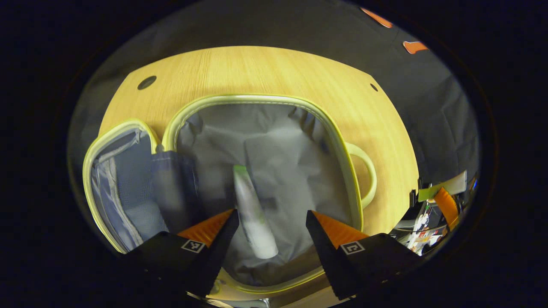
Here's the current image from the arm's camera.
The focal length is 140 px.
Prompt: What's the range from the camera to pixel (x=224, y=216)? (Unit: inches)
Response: In camera coordinates, pixel (x=224, y=216) has a depth of 4.7 in.

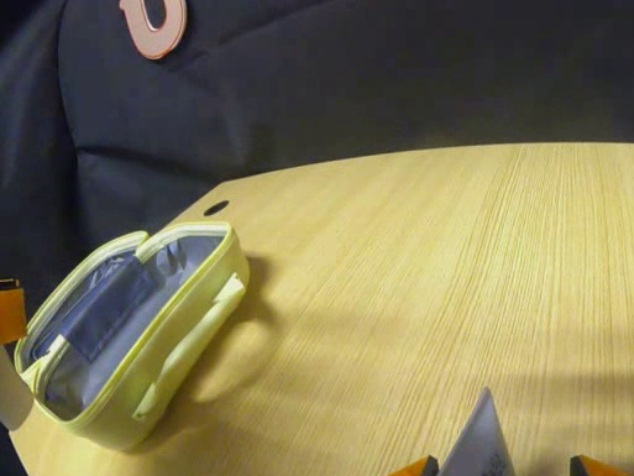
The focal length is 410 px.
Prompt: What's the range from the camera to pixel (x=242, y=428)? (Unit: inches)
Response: In camera coordinates, pixel (x=242, y=428) has a depth of 11.1 in.

